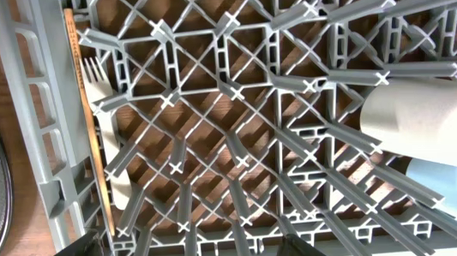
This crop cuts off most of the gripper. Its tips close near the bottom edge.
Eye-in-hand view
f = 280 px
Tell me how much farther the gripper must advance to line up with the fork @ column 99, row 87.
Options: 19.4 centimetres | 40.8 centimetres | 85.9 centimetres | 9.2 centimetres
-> 19.4 centimetres
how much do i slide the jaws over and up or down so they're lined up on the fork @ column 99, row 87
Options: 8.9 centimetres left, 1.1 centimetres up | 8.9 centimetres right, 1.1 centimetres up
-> 8.9 centimetres left, 1.1 centimetres up
